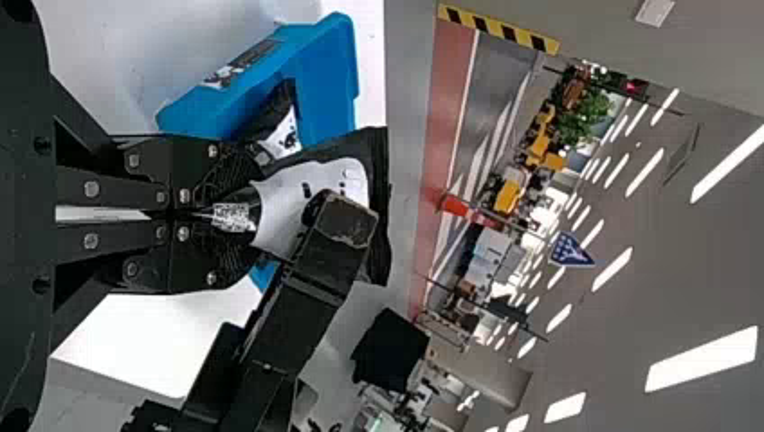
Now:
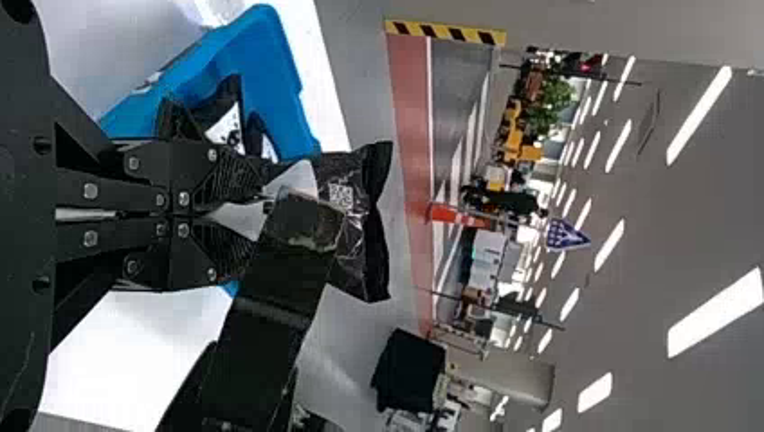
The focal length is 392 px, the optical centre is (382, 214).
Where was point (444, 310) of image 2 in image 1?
[435, 298]
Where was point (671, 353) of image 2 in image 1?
[648, 388]
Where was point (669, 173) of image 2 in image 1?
[689, 213]
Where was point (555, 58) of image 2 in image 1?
[601, 69]
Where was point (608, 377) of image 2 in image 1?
[581, 396]
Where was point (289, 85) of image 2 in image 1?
[347, 91]
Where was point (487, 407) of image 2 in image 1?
[456, 397]
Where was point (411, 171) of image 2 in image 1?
[432, 159]
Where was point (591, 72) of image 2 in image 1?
[635, 93]
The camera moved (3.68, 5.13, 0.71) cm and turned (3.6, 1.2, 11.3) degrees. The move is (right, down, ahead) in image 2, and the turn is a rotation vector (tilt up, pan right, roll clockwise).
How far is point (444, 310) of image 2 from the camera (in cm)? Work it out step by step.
Same point in image 1: (435, 298)
Lens distortion: small
With the camera's turn undone = (435, 298) rotated by (-3.6, -1.2, -11.3) degrees = (445, 312)
Parallax in y = 312 − 310 = 2 px, too small to triangulate
Estimated depth ≈ 766.8 cm
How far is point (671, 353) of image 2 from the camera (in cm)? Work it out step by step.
Same point in image 1: (648, 388)
Lens distortion: small
With the camera's turn undone = (648, 388) rotated by (-3.6, -1.2, -11.3) degrees = (674, 359)
Parallax in y = 359 − 353 = 6 px, too small to triangulate
Estimated depth ≈ 312.9 cm
